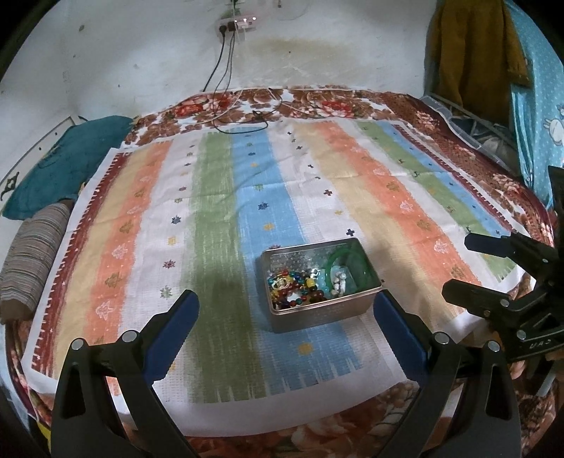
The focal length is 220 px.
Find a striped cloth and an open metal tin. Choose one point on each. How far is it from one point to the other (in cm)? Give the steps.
Striped cloth: at (219, 211), depth ≈ 43.0 cm
Open metal tin: at (324, 317), depth ≈ 25.6 cm
Difference in the image plane ≈ 24.0 cm
Depth difference = 43.0 - 25.6 = 17.4 cm
Total distance = sqrt(difference in the image plane^2 + depth difference^2) = sqrt(24.0^2 + 17.4^2) = 29.6 cm
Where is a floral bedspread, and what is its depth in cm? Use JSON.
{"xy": [317, 102], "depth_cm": 86.6}
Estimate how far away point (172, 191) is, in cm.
47.5
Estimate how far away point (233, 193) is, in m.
0.469
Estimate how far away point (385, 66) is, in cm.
88.2
